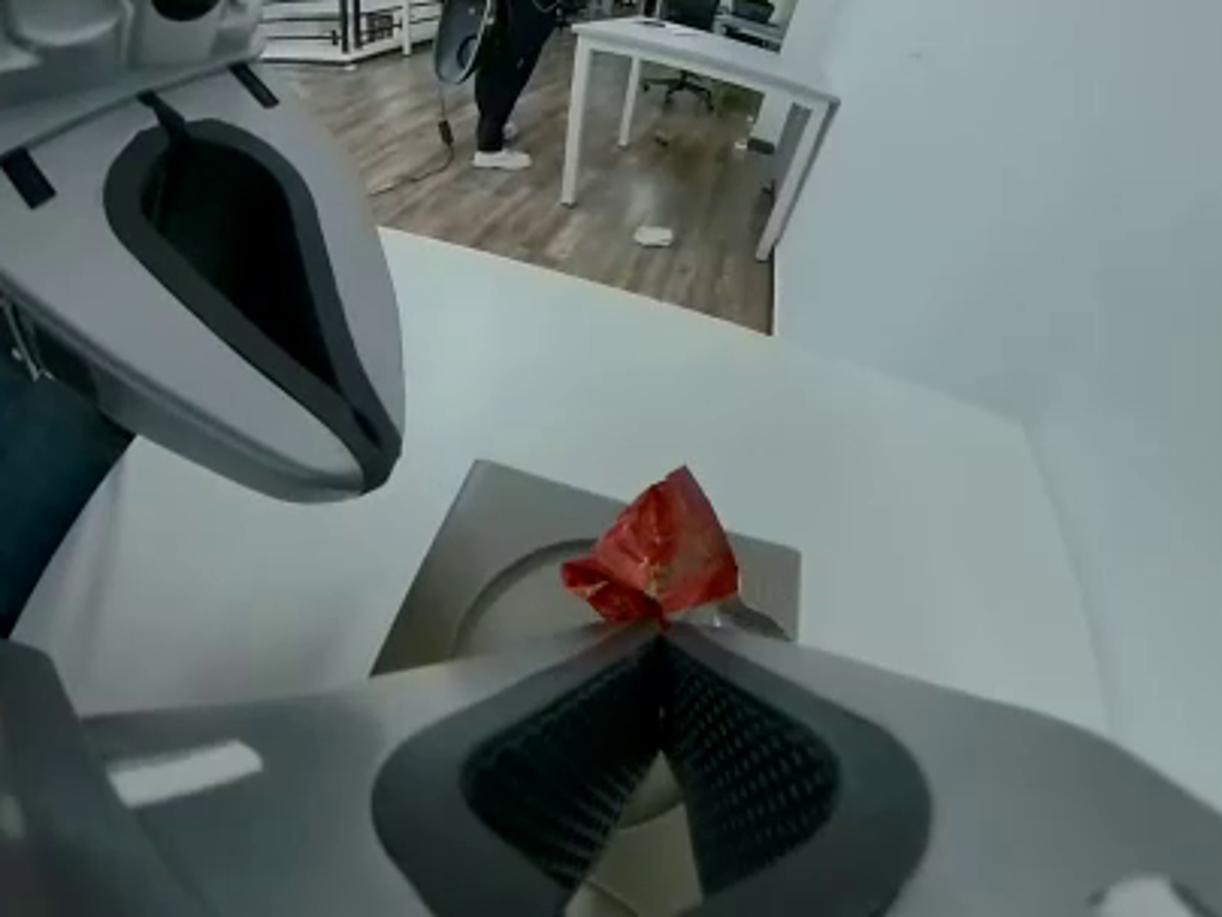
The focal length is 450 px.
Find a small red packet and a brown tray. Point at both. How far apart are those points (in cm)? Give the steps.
Small red packet: pixel (663, 552), depth ≈ 12.2 cm
Brown tray: pixel (431, 558), depth ≈ 12.3 cm
Offset across the image ≈ 7.0 cm
Depth offset = 12.3 − 12.2 = 0.1 cm
Total distance = √(offset across the image² + depth offset²) = √(7.0² + 0.1²) = 7.0 cm
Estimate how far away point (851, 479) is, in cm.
27.2
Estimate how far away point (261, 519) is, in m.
0.17
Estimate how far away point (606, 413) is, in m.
0.26
